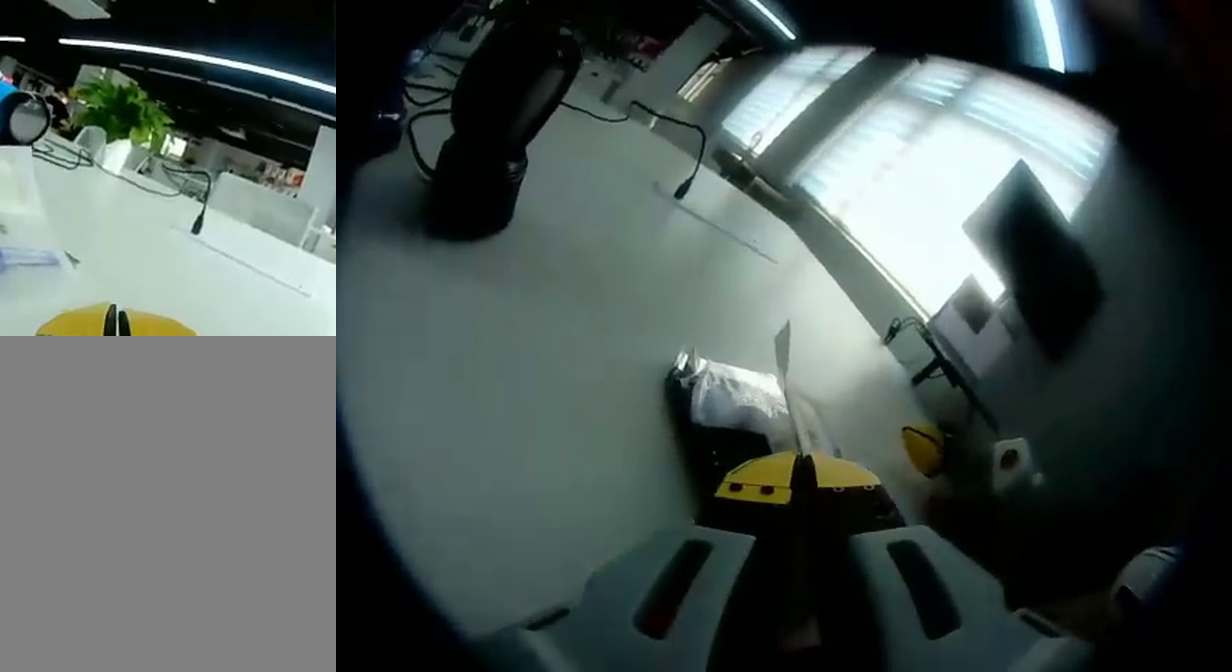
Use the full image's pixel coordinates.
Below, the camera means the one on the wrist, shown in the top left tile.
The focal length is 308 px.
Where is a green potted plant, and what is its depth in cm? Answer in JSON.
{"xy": [121, 113], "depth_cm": 98.1}
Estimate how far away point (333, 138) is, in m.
4.514
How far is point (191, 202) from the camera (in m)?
1.037
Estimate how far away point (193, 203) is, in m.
1.016
